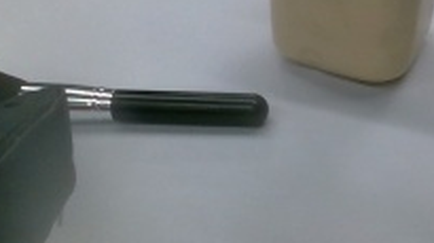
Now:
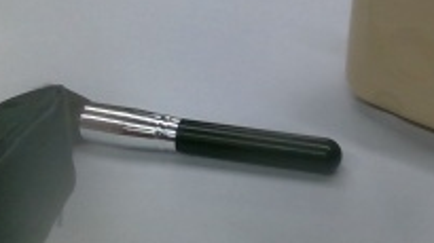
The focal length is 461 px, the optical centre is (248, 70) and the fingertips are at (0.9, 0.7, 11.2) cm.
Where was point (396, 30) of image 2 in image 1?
out of view
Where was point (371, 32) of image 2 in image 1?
out of view
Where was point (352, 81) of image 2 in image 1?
[278, 42]
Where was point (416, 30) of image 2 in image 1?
out of view
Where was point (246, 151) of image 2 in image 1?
[178, 113]
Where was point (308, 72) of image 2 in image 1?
[239, 40]
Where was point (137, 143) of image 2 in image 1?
[75, 116]
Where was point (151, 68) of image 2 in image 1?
[91, 49]
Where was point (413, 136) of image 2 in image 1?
[336, 87]
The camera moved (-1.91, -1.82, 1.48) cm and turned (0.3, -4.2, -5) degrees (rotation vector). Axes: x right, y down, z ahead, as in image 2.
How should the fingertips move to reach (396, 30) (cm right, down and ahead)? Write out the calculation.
Same point in image 1: out of view, so can't triangulate
Depth by eye ~ 21.6 cm
Right of the camera = (x - centre x) * depth / focal length = (396 - 248) * 21.6 / 461 = 6.9 cm
Down from the camera = (y - centre y) * depth / focal length = (30 - 70) * 21.6 / 461 = -1.9 cm
Offset = (right, down, depth) - fingertips = (6.9, -1.9, 21.6) - (0.9, 0.7, 11.2) = (6.0, -2.6, 10.4) cm
Is that point where the fingertips would close? no
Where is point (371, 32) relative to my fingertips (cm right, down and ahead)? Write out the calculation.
Same point in image 1: out of view, so can't triangulate
Depth by eye ~ 22.7 cm
Right of the camera = (x - centre x) * depth / focal length = (371 - 248) * 22.7 / 461 = 6.1 cm
Down from the camera = (y - centre y) * depth / focal length = (32 - 70) * 22.7 / 461 = -1.9 cm
Offset = (right, down, depth) - fingertips = (6.1, -1.9, 22.7) - (0.9, 0.7, 11.2) = (5.2, -2.6, 11.5) cm
Is that point where the fingertips would close? no
